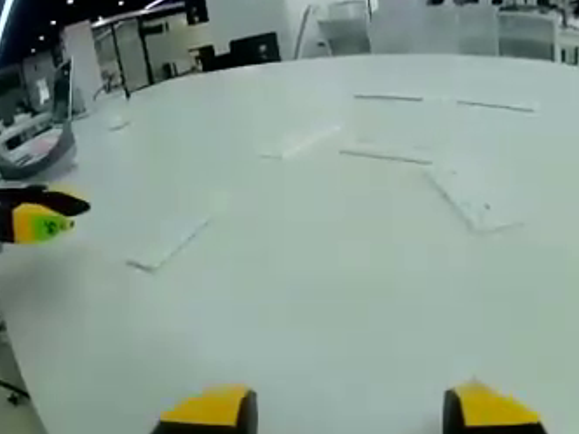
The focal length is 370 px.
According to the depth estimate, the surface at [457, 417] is 7.9 centimeters from the camera.
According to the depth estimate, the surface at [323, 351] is 16.1 centimeters from the camera.
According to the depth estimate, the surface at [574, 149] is 28.7 centimeters from the camera.
